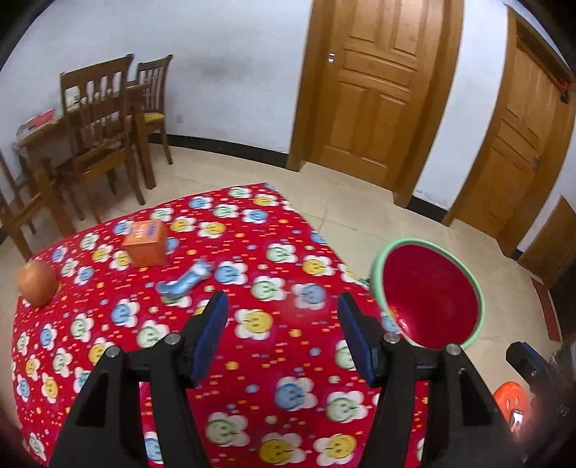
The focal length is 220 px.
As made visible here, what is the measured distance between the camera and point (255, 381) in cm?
17.5

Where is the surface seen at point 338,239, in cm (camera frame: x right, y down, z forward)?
(28.6, 0.4, 117.9)

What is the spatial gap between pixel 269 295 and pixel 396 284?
0.363 meters

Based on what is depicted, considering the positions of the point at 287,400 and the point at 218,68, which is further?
the point at 218,68

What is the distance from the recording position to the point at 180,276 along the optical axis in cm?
24.9

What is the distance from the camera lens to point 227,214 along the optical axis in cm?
34.5

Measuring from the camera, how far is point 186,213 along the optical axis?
335 millimetres

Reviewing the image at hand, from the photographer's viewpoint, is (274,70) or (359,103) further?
(359,103)

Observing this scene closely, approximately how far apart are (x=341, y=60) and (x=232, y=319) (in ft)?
5.681

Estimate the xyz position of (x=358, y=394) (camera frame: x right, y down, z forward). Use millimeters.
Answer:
(71, 154, 169)

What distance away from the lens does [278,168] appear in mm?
1674

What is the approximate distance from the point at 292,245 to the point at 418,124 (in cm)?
159.9

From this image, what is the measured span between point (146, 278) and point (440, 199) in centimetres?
178.7

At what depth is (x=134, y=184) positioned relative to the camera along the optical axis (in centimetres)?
108.7

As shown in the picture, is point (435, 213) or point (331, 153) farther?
point (331, 153)

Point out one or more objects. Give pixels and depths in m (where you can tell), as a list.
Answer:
- apple (37,283)
- blue wrapper (185,281): 0.235 m
- red flowered tablecloth (251,360): 0.190 m
- orange box (145,243): 0.224 m

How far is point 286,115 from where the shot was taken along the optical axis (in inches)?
55.64

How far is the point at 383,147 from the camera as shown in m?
1.498
